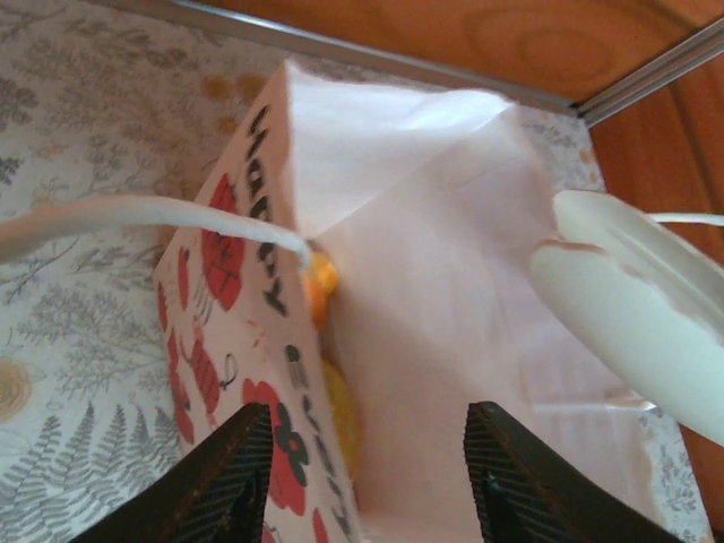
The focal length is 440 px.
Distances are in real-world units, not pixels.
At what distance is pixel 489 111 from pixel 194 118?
0.995ft

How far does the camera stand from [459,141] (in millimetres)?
200

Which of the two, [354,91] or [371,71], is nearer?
[354,91]

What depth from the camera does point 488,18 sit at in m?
0.56

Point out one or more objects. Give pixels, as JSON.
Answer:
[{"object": "white cord handle", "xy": [136, 215]}]

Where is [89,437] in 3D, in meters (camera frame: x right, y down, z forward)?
(-0.185, 0.113, 0.297)

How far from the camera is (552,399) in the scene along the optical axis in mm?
203

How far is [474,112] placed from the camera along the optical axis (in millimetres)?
183

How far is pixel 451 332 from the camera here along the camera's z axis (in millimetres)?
249

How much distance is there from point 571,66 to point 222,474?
0.81m

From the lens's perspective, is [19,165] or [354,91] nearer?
[354,91]

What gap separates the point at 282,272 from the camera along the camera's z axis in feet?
0.45

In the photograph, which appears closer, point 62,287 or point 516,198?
point 516,198

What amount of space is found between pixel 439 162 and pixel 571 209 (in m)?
0.07

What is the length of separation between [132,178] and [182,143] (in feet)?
0.18

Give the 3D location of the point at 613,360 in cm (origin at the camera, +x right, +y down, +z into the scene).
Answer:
(8.1, 2.9, 14.2)

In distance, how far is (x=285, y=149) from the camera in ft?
0.42

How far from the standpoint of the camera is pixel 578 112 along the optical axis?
0.81m
